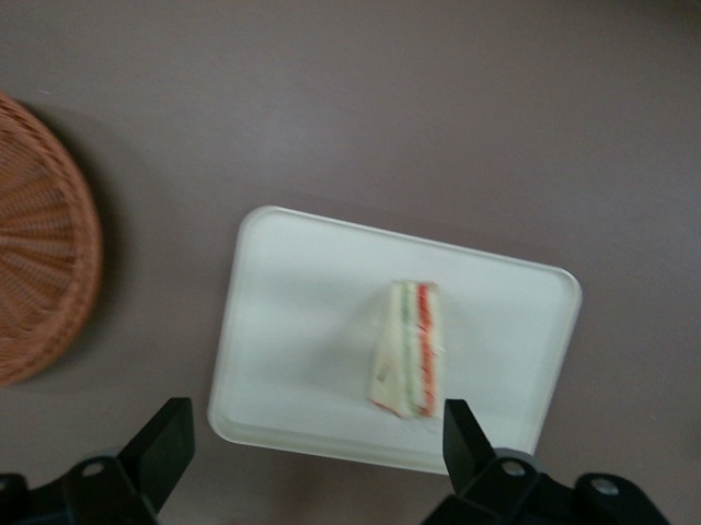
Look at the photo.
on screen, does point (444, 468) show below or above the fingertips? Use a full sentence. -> Point (444, 468) appears below the fingertips in the image.
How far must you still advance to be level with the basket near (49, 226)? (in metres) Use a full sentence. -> The remaining forward travel before the fingers are even with the basket near (49, 226) is 0.264 metres.
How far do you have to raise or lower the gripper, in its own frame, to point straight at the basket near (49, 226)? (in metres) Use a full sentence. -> In the eye-in-hand camera, the up/down gap between the gripper's aim and the basket near (49, 226) is 0.050 metres up.
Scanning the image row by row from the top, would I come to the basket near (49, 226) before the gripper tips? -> Yes.
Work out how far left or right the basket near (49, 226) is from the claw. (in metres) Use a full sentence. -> Measured sideways from the fingers, the position of the basket near (49, 226) is 0.284 metres to the left.
